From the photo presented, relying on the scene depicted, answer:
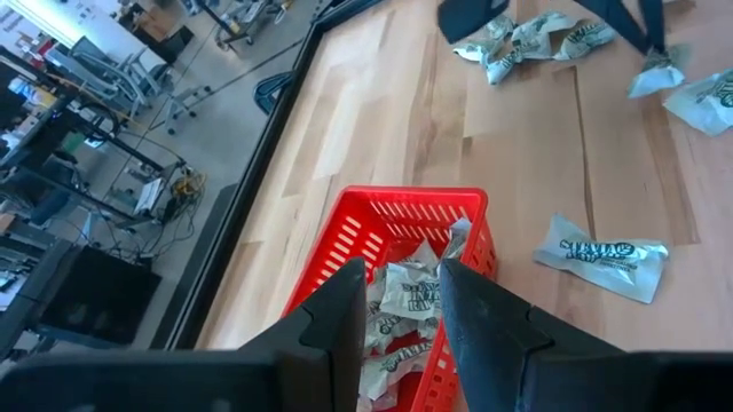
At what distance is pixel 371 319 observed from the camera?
0.248 metres

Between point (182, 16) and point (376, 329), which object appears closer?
point (376, 329)

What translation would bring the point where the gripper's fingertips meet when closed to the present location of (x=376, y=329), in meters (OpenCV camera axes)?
(-0.006, 0.057, 0.125)

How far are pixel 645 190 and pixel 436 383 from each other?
156 mm

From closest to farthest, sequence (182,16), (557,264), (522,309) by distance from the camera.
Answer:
(522,309)
(557,264)
(182,16)

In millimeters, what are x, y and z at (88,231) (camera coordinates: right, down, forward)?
(-2339, 186, 3055)

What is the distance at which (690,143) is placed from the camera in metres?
0.203

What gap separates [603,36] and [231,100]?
3.577m

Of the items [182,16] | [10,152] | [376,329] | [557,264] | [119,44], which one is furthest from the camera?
[182,16]

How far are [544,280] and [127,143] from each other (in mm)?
3998

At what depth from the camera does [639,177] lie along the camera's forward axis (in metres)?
0.209

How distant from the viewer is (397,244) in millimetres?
283

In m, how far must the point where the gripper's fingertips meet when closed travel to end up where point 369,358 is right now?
0.134

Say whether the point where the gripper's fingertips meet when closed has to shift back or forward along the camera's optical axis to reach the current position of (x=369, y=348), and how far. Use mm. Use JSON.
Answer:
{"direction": "forward", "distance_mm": 113}

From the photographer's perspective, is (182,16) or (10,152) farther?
(182,16)

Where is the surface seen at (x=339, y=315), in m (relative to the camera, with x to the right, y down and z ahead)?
(-0.006, 0.020, 0.070)

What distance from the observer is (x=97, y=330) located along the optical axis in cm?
213.9

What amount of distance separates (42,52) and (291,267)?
444.9cm

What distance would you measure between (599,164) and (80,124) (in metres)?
3.613

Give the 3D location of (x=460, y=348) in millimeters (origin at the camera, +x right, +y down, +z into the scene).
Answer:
(21, 33, 86)

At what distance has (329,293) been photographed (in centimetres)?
8.0

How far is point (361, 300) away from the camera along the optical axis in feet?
0.280

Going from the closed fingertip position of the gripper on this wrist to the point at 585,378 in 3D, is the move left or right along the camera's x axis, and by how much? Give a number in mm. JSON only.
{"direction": "right", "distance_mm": 16}

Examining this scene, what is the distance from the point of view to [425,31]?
0.432 m

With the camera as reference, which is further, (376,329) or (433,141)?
(433,141)

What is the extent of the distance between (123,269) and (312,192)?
2484 mm

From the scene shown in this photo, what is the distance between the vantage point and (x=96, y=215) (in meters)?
3.141
